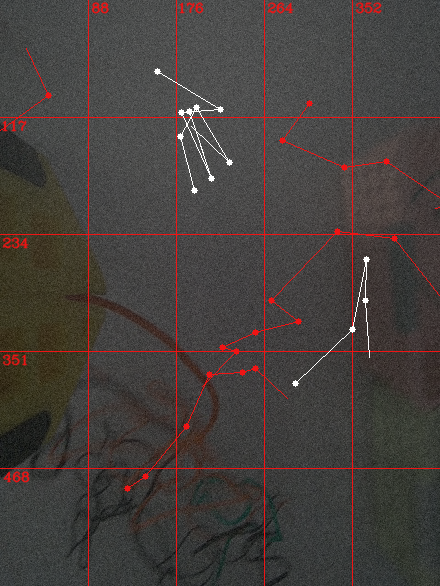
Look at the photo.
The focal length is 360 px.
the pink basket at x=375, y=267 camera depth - 29.0 cm
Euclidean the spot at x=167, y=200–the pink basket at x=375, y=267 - 17.4 cm
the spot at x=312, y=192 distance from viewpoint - 31.5 cm
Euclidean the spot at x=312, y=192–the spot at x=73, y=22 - 21.9 cm
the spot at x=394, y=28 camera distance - 32.1 cm
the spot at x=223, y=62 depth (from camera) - 28.0 cm
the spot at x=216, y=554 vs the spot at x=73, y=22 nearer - The spot at x=73, y=22
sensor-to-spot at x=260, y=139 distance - 29.6 cm
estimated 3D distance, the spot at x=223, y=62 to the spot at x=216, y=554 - 42.3 cm
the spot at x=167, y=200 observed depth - 27.9 cm
